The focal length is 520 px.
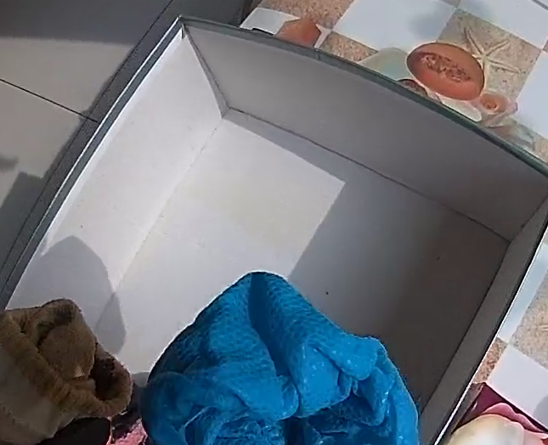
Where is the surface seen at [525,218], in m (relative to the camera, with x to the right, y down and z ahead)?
(0.128, -0.006, 0.247)

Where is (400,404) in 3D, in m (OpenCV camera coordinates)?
(0.022, 0.031, 0.084)

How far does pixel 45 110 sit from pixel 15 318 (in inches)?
44.08

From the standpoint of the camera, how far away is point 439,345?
274 millimetres

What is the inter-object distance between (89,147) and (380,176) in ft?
0.546

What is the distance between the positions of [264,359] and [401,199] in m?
0.235

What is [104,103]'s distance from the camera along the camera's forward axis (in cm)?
108.3

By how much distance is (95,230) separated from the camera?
27.8 centimetres

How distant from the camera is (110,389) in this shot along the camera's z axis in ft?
0.542

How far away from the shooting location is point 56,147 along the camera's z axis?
1.085 m

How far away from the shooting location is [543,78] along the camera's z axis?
31.0 cm

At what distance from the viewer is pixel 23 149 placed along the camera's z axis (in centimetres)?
111.2

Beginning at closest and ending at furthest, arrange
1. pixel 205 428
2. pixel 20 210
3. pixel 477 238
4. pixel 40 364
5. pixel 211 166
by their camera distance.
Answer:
pixel 205 428 → pixel 40 364 → pixel 477 238 → pixel 211 166 → pixel 20 210

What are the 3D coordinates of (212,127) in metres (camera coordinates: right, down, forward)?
(-0.040, -0.063, 0.341)

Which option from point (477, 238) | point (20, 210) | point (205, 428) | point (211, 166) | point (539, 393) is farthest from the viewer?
point (20, 210)

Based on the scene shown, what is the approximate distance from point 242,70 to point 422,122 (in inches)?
4.25

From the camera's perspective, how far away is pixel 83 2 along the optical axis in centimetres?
120.8

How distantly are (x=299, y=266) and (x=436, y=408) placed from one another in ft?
0.384

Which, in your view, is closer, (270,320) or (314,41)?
(270,320)

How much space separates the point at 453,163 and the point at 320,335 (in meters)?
0.187

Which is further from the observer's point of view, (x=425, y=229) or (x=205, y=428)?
(x=425, y=229)

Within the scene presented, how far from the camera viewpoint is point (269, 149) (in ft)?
1.084

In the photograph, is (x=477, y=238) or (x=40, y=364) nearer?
(x=40, y=364)
